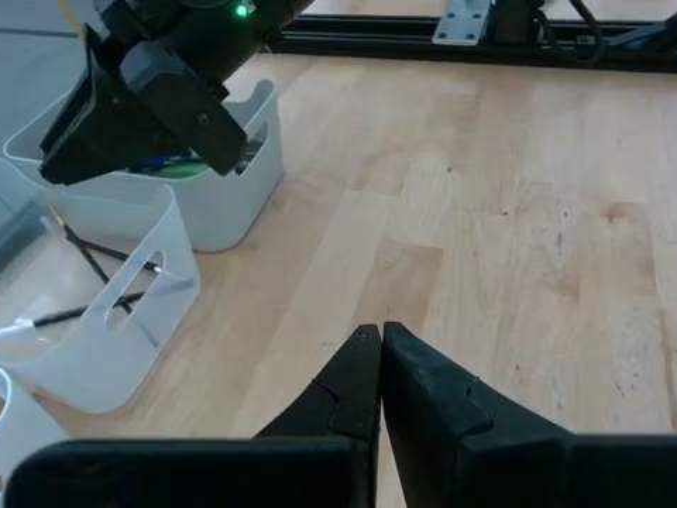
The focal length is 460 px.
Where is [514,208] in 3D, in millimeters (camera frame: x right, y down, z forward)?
(140, -37, 367)

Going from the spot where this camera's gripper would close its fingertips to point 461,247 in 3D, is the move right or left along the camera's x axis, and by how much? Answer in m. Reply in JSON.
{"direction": "right", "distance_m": 0.084}

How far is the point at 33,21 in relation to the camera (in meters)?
3.230

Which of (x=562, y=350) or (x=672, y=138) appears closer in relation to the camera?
(x=562, y=350)

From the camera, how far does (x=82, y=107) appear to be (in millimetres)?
232

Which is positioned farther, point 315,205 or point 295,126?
point 295,126

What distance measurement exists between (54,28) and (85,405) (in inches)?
145.99

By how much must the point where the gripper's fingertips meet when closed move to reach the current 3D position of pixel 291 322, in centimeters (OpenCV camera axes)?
(-4.2, 2.8, 21.0)

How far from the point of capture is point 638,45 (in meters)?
0.465

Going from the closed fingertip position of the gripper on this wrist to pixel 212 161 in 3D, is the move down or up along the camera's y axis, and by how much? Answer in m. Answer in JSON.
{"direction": "up", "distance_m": 0.061}

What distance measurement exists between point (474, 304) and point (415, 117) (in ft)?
0.758

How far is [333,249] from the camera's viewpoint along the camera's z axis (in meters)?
0.361

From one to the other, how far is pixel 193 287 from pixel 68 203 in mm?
132

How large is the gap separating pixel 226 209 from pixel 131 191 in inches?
2.62

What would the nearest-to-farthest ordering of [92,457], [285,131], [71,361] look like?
[92,457] → [71,361] → [285,131]

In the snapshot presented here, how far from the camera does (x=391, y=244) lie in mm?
356

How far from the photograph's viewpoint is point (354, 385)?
72 mm

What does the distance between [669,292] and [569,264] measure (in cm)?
6.2

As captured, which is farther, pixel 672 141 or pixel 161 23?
pixel 672 141

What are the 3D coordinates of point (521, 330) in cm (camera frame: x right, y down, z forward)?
(11.8, 5.0, 29.5)

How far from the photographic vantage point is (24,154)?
369 mm

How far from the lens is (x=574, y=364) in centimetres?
27.6

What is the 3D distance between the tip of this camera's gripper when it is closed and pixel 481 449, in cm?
5.9

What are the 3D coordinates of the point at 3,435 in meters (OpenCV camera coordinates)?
(-0.153, 0.083, 0.204)

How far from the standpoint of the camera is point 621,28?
49.4 cm

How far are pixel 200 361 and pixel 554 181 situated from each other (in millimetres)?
313

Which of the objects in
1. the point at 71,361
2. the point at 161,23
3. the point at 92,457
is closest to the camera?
the point at 92,457
